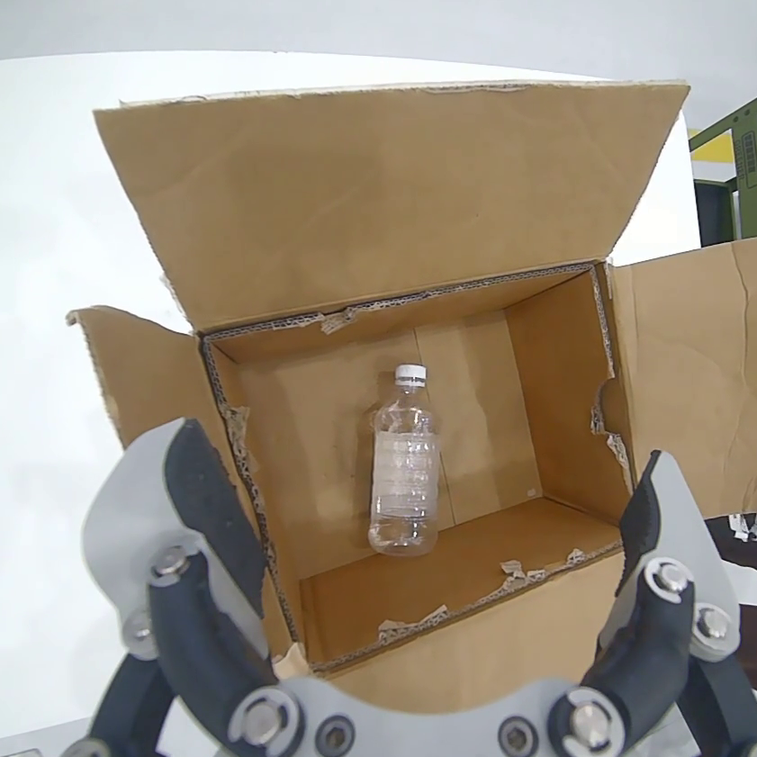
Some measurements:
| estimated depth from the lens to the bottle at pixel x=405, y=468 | 38.2cm |
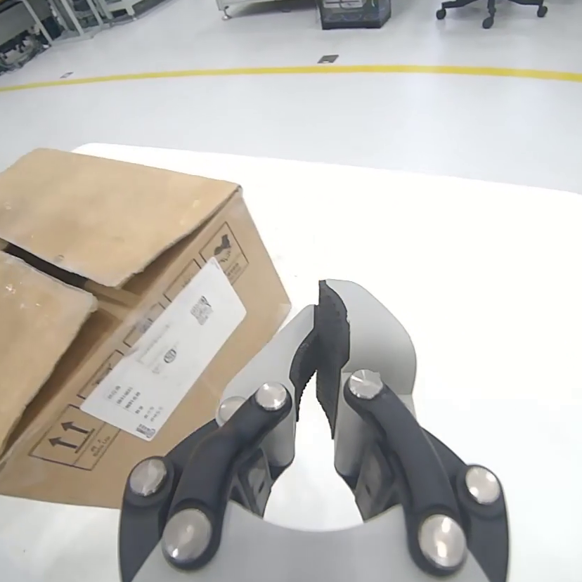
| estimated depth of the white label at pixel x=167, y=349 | 24.3cm |
